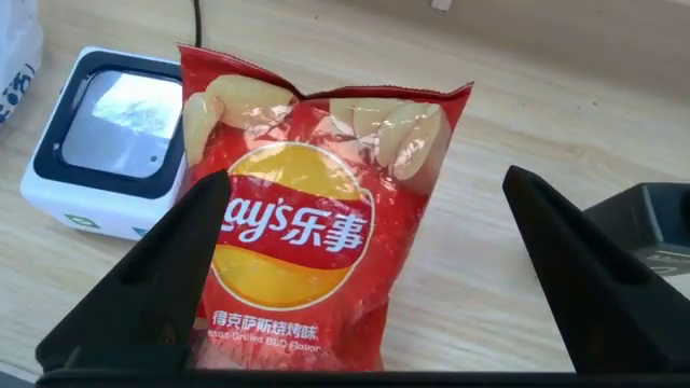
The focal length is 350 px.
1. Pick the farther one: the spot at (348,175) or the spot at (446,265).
spot at (446,265)
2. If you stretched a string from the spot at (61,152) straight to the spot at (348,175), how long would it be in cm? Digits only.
18
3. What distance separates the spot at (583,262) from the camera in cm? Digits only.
8
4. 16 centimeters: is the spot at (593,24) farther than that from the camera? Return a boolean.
true
